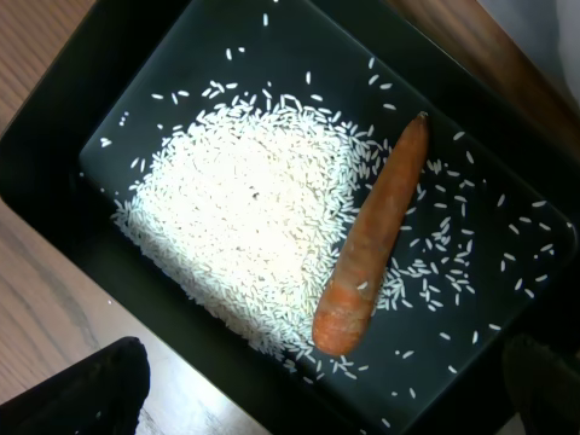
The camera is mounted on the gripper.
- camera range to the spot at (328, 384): 23 cm.
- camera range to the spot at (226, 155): 23 cm.
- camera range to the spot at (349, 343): 20 cm.
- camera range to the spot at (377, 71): 21 cm.
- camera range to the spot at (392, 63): 20 cm.
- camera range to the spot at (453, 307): 21 cm.
